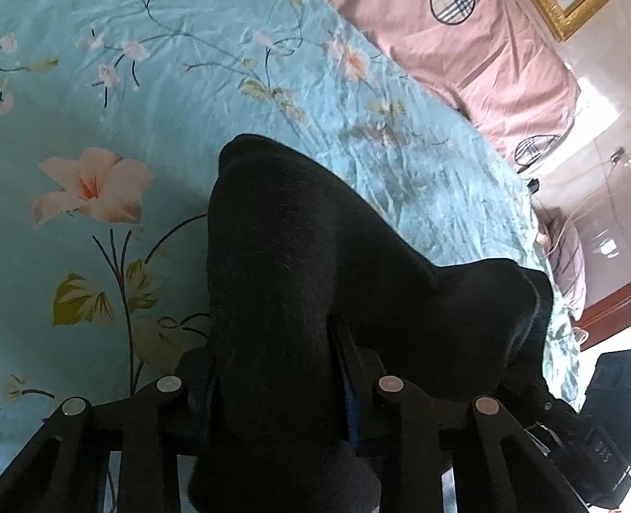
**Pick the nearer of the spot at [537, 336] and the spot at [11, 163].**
The spot at [11, 163].

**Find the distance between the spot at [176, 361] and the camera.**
Roughly 13.8 cm.

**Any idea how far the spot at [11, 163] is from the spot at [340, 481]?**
Roughly 20.2 cm.

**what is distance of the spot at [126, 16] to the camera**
Roughly 20.1 cm.

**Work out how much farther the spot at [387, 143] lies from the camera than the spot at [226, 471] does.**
Roughly 31.4 cm.

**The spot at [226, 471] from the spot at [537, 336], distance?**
Roughly 20.5 cm.

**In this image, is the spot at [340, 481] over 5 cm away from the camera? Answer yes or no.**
Yes.

